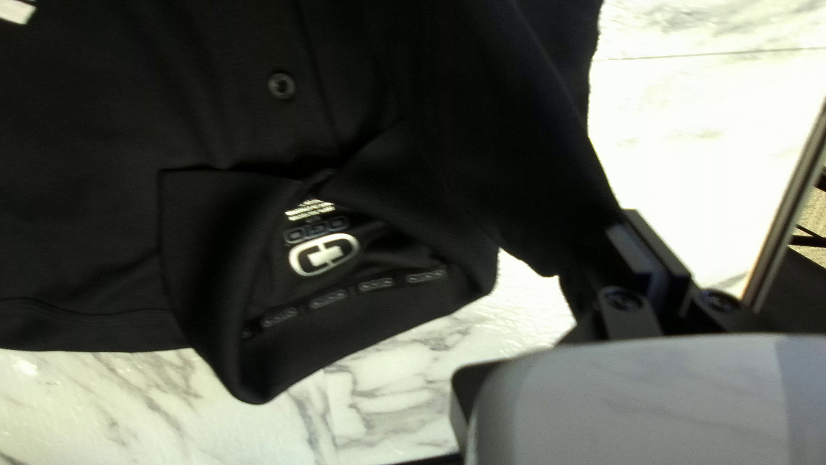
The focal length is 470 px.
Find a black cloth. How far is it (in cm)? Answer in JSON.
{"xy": [256, 225], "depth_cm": 23.4}
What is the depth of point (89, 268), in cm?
24.4
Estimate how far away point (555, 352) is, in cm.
7.6
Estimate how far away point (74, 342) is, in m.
0.26
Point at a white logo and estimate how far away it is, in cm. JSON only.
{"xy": [316, 255], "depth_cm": 26.4}
